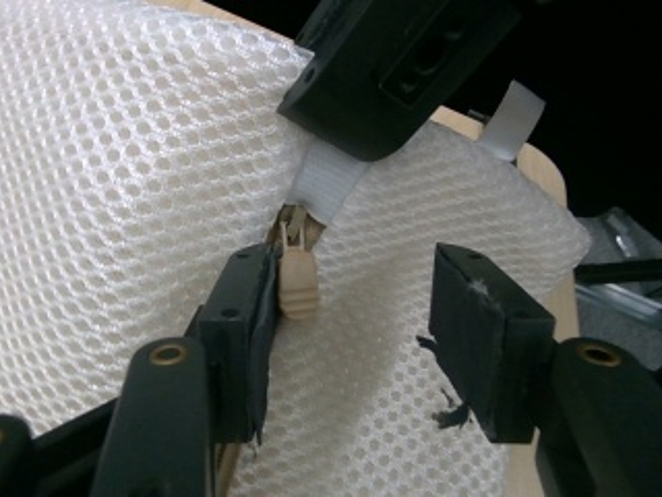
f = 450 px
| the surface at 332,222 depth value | 13 centimetres |
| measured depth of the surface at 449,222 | 14 centimetres |
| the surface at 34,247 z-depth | 13 centimetres |
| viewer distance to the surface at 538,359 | 7 centimetres |
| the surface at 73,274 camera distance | 12 centimetres |
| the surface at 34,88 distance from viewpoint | 13 centimetres |
